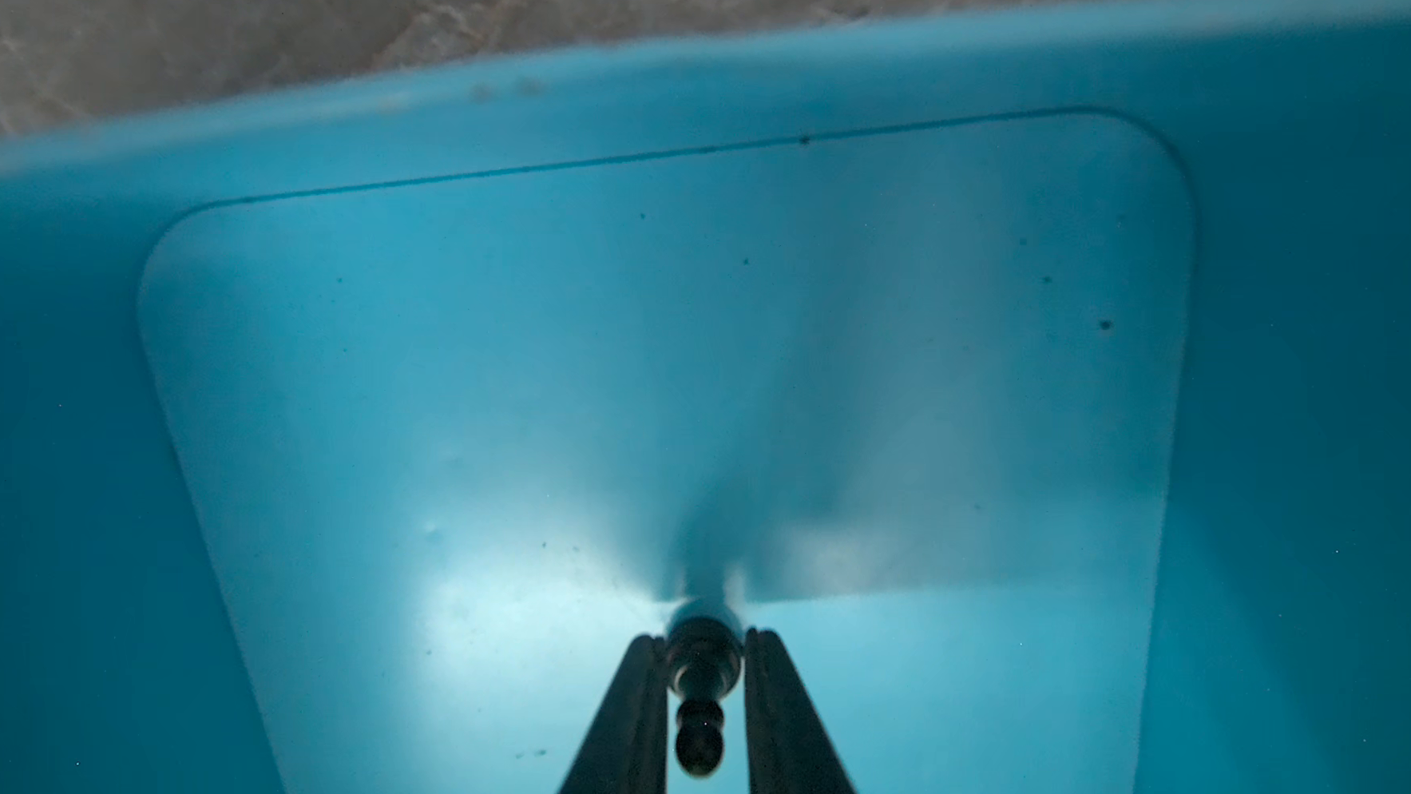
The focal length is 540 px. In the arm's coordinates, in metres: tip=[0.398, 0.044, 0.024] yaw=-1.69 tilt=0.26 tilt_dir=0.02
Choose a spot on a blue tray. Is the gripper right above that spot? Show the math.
Blue tray: pixel (1321, 374)
Going straight down, the gripper lands at: (697, 617)
Offset right in the image ≈ 0.082 m
Offset up in the image ≈ 0.052 m
Image right, in the arm's axes = (cos(yaw), sin(yaw)) = (cos(-1.69), sin(-1.69)) = (-0.119, -0.993)
Image up, in the arm's axes = (-sin(yaw), cos(yaw)) = (0.993, -0.119)
Move = offset right × image right + offset up × image up = 0.082 × (-0.119, -0.993) + 0.052 × (0.993, -0.119) = (0.042, -0.088) m
New position = tip + move = (0.398, 0.044) + (0.042, -0.088) = (0.440, -0.044) m
Distance to move = √(0.042² + (-0.088)²) = 0.098 m
Lined up (within 0.02 m)? 0.098 ≥ 0.02, so no
